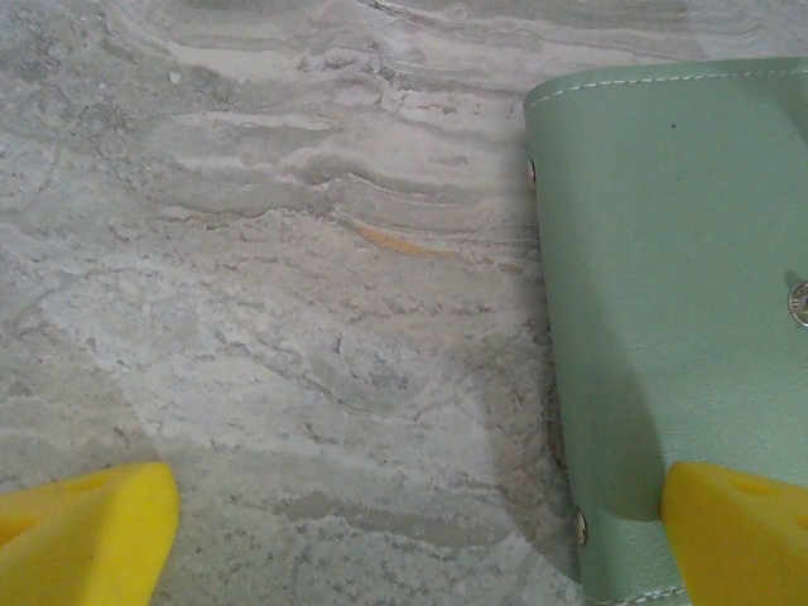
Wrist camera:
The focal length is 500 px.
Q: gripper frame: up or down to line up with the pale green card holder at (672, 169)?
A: up
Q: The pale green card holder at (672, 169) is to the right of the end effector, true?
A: yes
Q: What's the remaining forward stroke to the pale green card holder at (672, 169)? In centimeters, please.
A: 3.2 centimeters
